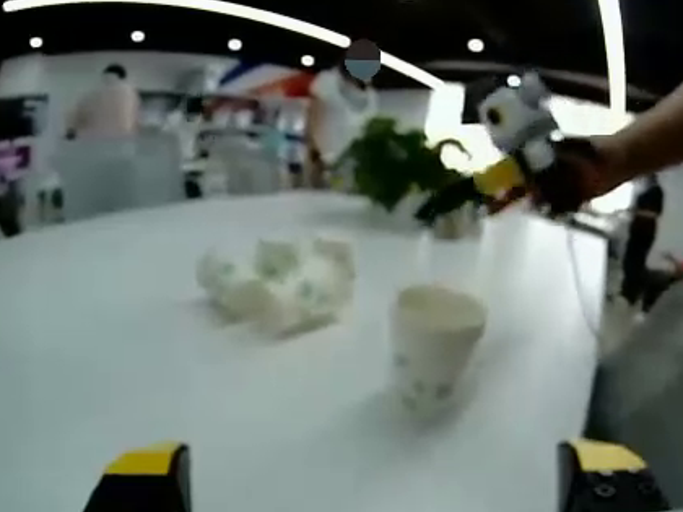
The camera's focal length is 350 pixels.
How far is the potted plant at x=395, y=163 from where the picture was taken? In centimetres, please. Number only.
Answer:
83.5
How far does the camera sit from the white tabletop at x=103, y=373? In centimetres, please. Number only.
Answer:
26.0
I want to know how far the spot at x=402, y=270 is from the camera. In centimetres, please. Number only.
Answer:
60.9
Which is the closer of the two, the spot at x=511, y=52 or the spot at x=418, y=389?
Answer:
spot at x=418, y=389
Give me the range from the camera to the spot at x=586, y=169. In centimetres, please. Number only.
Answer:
29.5
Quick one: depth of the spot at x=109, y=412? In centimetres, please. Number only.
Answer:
21.6
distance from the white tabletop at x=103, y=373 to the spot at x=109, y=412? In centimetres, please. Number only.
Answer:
5.9
